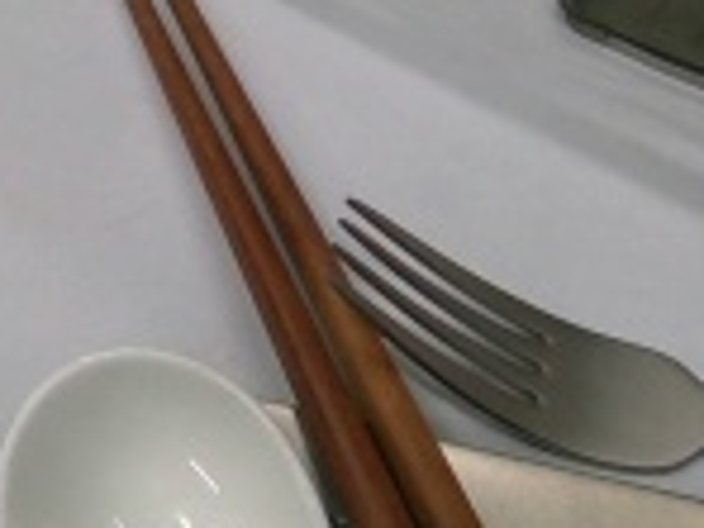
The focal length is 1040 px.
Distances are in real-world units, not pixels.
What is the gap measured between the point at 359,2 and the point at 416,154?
0.050 meters

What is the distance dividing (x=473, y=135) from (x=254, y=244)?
0.179 ft

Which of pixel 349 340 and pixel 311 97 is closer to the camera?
pixel 349 340

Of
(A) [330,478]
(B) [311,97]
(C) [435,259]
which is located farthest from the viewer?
(B) [311,97]

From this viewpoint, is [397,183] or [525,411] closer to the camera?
[525,411]

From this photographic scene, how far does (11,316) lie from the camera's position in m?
0.176

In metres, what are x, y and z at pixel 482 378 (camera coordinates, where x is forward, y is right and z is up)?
(0.170, 0.019, -0.018)

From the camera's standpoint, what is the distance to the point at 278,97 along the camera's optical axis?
0.215m

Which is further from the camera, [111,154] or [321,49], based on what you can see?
[321,49]

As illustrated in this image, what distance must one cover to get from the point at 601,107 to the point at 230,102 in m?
0.072

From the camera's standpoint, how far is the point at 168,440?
14.3cm

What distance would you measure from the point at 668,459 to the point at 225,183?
0.276 ft

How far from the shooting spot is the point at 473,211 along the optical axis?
7.75 inches

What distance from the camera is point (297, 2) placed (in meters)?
0.236

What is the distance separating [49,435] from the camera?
0.139 meters

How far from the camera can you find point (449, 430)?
167mm

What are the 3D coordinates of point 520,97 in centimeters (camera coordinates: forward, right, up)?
(21.7, 3.2, 3.3)

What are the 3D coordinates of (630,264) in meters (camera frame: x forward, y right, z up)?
(0.190, 0.046, 0.000)

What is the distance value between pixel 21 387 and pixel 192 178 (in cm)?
5.5

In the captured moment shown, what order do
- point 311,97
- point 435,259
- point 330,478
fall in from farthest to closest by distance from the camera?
point 311,97
point 435,259
point 330,478

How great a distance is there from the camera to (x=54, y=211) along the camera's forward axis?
7.60 inches

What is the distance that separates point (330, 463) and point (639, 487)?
43mm

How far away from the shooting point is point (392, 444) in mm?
151
